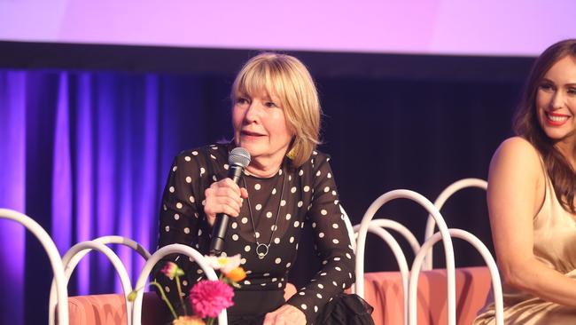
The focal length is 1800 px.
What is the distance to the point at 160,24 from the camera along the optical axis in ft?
23.6

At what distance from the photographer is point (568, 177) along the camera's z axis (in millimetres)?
4980

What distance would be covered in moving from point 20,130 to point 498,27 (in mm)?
2127

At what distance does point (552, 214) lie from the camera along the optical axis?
4930mm

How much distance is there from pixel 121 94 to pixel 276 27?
911 millimetres

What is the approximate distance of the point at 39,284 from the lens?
7844 mm

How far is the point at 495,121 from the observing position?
30.1 feet

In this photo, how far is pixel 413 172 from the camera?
29.4 feet

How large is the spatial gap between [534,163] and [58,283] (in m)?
1.44

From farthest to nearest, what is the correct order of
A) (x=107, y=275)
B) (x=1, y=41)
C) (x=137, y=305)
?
(x=107, y=275)
(x=1, y=41)
(x=137, y=305)

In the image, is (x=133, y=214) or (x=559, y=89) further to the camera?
(x=133, y=214)

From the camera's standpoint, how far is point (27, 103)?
7695 mm

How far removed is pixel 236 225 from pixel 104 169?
3189 millimetres

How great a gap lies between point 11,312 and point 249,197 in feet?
9.94

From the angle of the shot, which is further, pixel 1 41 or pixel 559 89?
pixel 1 41

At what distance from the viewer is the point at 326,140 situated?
8.73 meters

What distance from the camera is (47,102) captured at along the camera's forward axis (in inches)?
305

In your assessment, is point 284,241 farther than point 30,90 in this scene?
No

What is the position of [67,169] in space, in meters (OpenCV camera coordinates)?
(-0.96, 0.03, 7.79)

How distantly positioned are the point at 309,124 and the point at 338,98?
374 centimetres

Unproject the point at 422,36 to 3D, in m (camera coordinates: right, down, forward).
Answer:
(0.58, -0.55, 7.80)

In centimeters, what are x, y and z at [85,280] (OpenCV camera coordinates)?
(-90, 52, 795)

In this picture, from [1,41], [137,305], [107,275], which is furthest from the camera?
[107,275]
